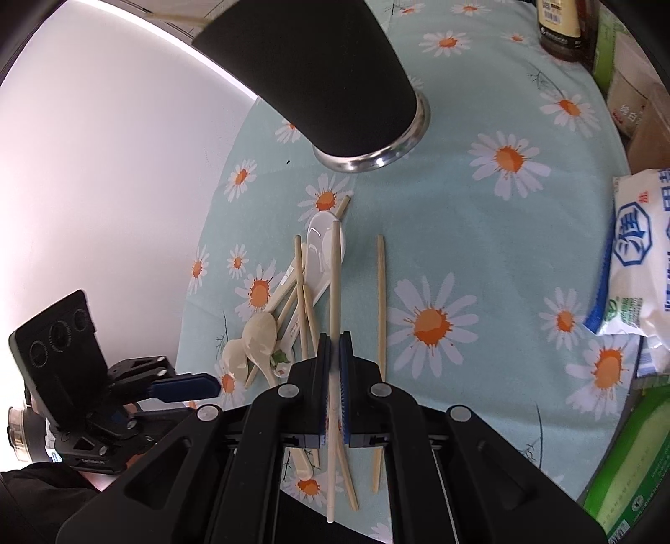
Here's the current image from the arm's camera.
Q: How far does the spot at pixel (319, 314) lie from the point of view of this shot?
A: Roughly 196 millimetres.
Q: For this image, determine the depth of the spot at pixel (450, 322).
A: Roughly 146 millimetres.
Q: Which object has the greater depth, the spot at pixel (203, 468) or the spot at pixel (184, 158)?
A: The spot at pixel (184, 158).
